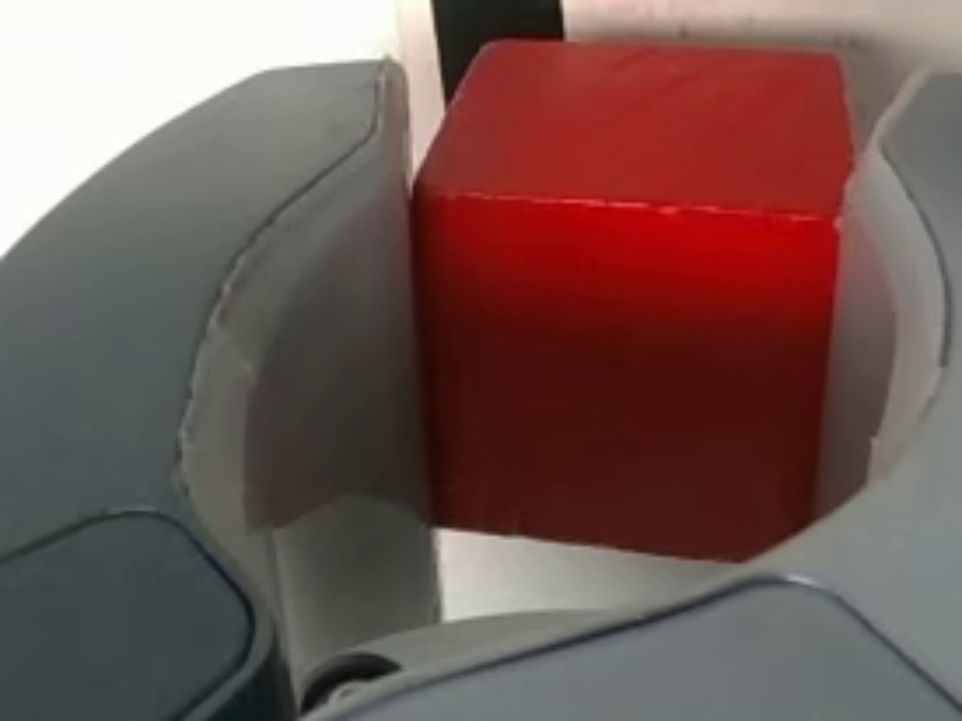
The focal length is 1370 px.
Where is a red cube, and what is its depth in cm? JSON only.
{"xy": [680, 267], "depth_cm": 11.9}
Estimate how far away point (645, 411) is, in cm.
12.5
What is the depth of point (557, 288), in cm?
12.3
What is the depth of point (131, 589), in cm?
7.2
